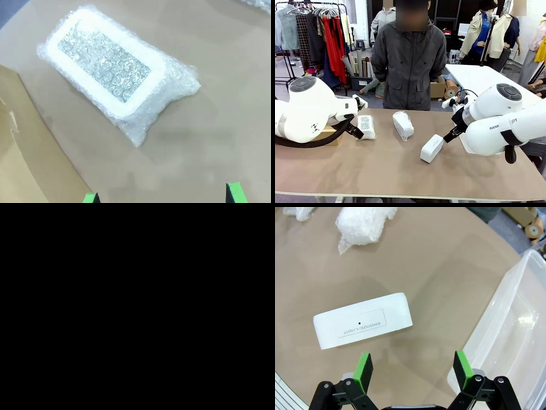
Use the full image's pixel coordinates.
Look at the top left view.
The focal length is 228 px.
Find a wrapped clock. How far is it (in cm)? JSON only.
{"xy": [105, 70], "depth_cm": 21.1}
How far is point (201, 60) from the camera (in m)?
0.254
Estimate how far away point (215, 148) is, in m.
0.242
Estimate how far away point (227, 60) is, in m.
0.249
